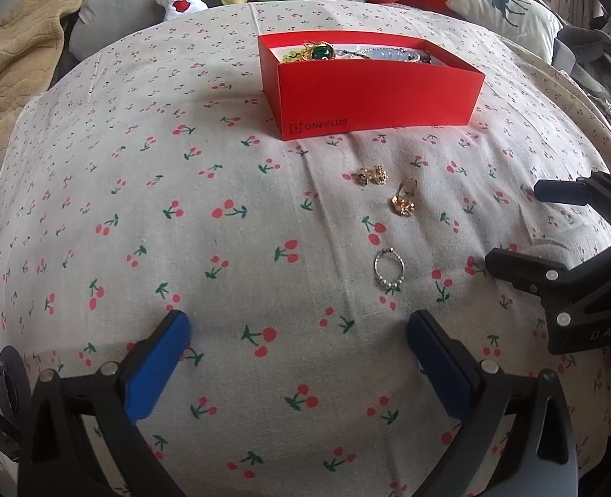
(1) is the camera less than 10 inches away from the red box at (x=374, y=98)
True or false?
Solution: true
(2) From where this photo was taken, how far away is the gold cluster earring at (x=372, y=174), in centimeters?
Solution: 15.0
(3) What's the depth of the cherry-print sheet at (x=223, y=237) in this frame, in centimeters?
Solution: 12.4
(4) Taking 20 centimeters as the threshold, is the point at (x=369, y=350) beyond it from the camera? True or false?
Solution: false
